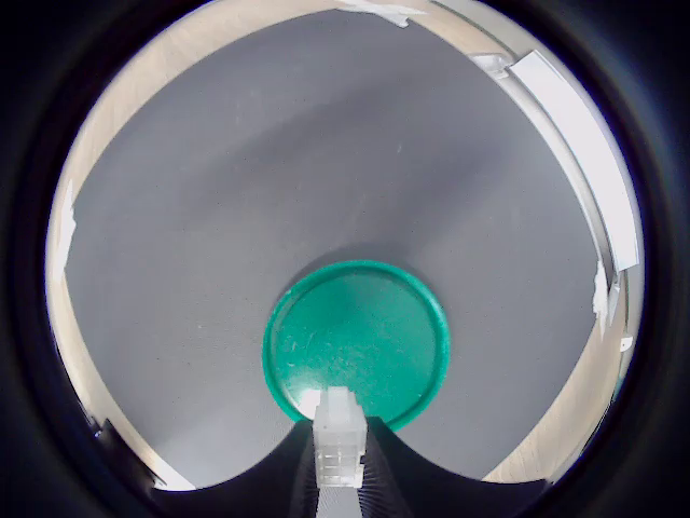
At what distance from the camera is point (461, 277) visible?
145 millimetres

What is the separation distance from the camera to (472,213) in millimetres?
149

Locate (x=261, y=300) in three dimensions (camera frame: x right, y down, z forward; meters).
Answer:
(-0.038, 0.014, 0.130)

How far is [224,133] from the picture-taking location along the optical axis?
0.132m

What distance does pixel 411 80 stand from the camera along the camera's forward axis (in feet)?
0.500

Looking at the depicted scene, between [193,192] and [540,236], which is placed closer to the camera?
[193,192]

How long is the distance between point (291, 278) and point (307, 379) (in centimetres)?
4.5

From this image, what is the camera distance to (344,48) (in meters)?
0.148

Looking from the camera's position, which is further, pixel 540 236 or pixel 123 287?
pixel 540 236

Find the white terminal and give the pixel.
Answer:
(337, 436)

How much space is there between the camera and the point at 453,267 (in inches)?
5.69

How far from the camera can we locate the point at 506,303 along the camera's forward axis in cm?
14.9

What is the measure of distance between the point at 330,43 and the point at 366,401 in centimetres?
22.1

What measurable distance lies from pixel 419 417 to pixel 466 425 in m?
0.036

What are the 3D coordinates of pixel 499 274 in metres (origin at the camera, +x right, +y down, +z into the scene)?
(0.084, 0.004, 0.149)

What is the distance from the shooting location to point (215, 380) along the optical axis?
12.3cm

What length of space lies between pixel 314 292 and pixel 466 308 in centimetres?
7.6
